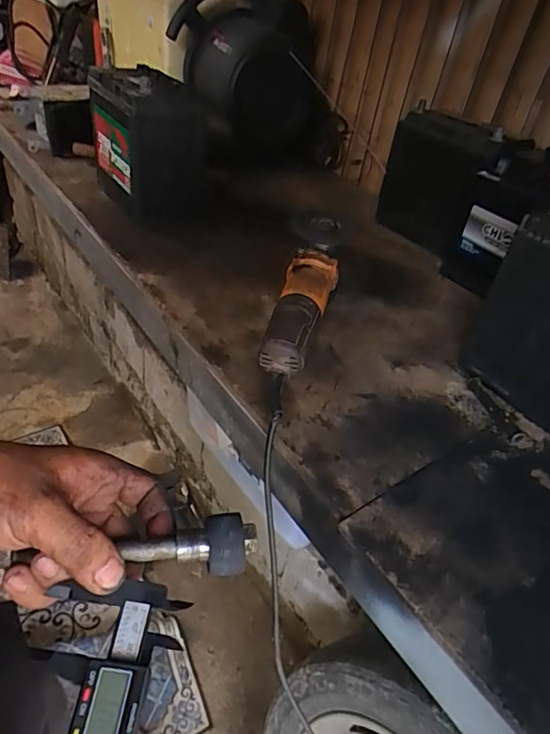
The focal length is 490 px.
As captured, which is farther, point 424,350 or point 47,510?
point 424,350

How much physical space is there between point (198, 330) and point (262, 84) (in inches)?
24.47

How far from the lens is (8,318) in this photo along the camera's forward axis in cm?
221.3

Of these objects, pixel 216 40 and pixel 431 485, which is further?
pixel 216 40

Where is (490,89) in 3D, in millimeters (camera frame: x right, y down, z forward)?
(407, -523, 926)

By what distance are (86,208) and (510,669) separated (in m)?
0.857

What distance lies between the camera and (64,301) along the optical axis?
7.585ft

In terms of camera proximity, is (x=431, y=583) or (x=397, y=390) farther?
(x=397, y=390)

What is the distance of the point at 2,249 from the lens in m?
2.345

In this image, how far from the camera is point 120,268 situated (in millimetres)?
745

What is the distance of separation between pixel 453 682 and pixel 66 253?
6.841 feet

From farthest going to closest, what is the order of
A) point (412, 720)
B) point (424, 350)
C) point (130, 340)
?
point (130, 340) > point (412, 720) > point (424, 350)

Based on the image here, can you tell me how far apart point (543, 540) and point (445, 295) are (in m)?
0.434

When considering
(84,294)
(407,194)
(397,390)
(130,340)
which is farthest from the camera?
(84,294)

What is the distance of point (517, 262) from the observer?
54.2 centimetres

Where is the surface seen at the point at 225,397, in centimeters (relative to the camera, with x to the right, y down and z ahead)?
(-5.7, 3.6, 57.1)

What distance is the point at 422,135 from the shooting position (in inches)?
34.02

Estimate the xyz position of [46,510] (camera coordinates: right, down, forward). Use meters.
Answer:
(-0.110, 0.069, 0.237)

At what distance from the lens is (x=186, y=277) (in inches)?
28.41

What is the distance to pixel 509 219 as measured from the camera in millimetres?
731

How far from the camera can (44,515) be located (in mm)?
236

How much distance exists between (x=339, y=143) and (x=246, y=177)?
0.844 feet

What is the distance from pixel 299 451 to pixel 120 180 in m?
0.578
